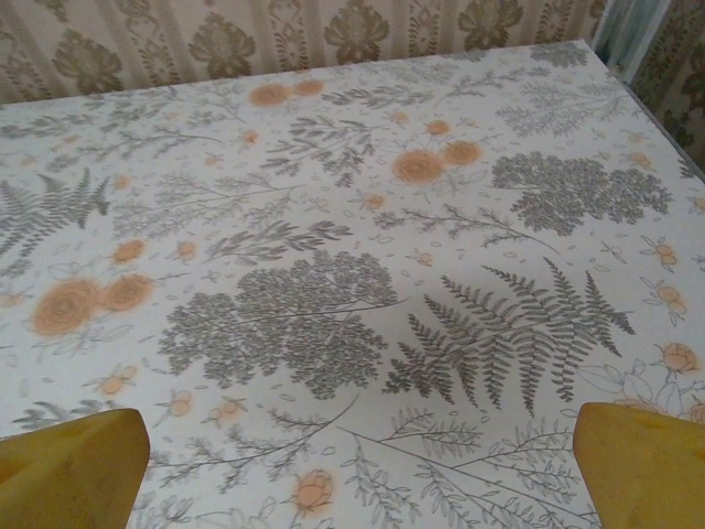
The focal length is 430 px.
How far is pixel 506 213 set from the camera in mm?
323

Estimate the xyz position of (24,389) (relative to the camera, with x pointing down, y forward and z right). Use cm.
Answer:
(7.7, 26.3, -20.5)

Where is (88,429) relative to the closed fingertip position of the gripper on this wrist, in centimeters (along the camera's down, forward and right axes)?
(-0.4, -1.3, -5.2)

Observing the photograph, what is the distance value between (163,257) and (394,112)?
24.2cm

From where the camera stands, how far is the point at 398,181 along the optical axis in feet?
1.149

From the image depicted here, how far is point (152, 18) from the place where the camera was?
1.373 feet

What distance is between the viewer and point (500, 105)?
0.402 meters

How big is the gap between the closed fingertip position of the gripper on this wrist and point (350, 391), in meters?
0.162

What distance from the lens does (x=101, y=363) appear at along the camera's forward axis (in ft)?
0.887

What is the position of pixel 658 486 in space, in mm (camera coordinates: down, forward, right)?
(37, 70, 50)

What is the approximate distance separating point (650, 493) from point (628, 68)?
530 mm

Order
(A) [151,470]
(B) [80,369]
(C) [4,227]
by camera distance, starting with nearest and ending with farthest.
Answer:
(A) [151,470]
(B) [80,369]
(C) [4,227]

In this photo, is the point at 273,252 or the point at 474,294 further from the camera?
the point at 273,252

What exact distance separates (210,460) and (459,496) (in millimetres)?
133

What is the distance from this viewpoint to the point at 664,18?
42.4 cm

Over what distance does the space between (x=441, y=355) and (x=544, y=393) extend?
0.201 ft

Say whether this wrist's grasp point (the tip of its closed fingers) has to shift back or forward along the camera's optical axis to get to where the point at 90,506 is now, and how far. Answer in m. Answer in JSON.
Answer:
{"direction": "back", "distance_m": 0.017}

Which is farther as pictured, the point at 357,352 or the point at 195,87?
the point at 195,87

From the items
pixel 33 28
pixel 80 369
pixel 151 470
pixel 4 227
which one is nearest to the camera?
pixel 151 470

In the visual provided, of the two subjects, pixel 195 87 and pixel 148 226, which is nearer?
pixel 148 226

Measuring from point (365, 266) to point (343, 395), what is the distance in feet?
0.303

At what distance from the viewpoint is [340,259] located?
12.09 inches

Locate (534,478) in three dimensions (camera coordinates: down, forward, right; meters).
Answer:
(0.110, 0.218, 0.092)

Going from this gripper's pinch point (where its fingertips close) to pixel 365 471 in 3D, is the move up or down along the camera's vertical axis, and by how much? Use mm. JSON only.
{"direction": "down", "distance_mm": 73}

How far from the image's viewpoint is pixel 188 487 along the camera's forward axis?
22.5 cm

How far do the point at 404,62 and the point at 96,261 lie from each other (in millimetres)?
352

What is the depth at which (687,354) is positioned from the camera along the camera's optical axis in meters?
0.251
